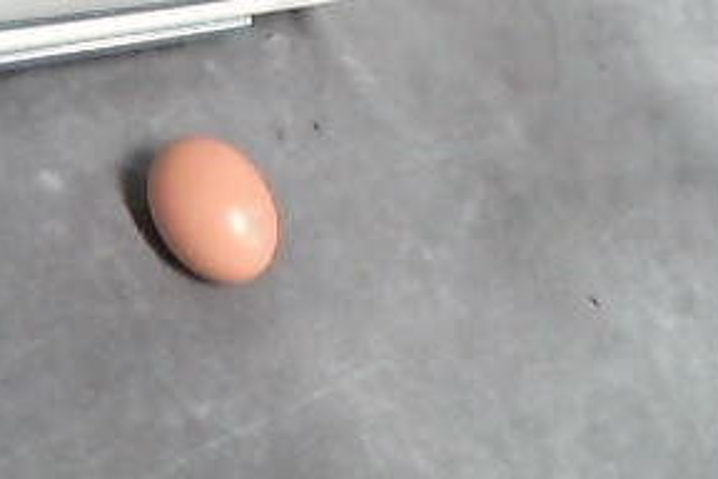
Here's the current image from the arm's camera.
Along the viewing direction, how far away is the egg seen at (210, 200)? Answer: ~41.1 cm
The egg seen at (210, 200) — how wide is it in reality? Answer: ~5.8 cm
